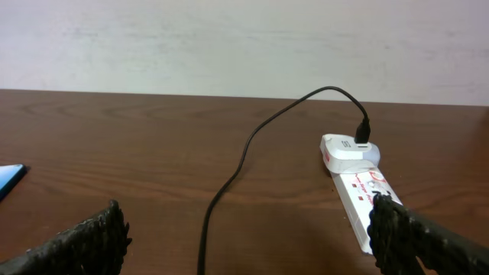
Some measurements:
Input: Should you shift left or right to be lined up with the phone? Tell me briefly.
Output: The phone? left.
